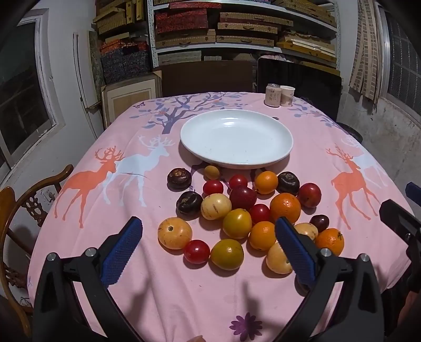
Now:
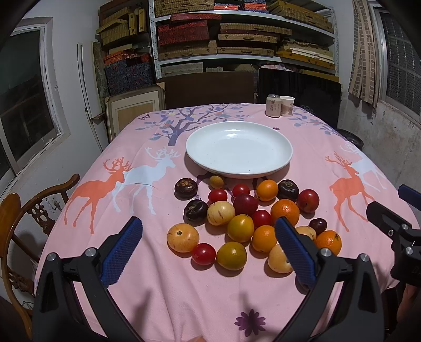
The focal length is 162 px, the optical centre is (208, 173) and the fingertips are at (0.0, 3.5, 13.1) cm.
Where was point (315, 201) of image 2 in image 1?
[317, 195]
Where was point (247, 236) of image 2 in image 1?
[244, 233]
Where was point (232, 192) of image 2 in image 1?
[229, 184]
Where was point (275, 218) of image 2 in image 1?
[274, 214]
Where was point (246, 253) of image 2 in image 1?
[242, 252]
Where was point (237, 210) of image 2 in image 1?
[234, 203]
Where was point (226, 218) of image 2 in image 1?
[221, 213]
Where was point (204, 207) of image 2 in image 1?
[198, 200]
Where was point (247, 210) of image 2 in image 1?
[244, 203]
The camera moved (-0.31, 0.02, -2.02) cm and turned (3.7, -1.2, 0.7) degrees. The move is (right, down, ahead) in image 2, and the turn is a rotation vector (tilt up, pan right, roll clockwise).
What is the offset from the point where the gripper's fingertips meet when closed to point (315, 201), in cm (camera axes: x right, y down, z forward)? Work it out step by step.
In image 1: (317, 195)
Lens distortion: too large to triangulate
Depth by eye ≈ 21.9 cm
Right of the camera ≈ 17.4 cm
Down from the camera ≈ 4.5 cm
Offset = (right, down, depth) − fingertips = (17.4, 4.5, 21.9) − (0.0, 3.5, 13.1) = (17.4, 1.0, 8.8) cm
Between the fingers? no
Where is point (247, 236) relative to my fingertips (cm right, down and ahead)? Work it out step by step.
In image 1: (244, 233)
Lens distortion: small
Without the rotation = (244, 233) rotated by (-3.7, 1.2, -0.7) degrees = (249, 245)
Parallax in y = 245 − 236 = 9 px, too small to triangulate
Depth by eye ≈ 19.9 cm
Right of the camera ≈ 5.2 cm
Down from the camera ≈ 8.4 cm
Offset = (right, down, depth) − fingertips = (5.2, 8.4, 19.9) − (0.0, 3.5, 13.1) = (5.2, 4.9, 6.8) cm
Between the fingers? no
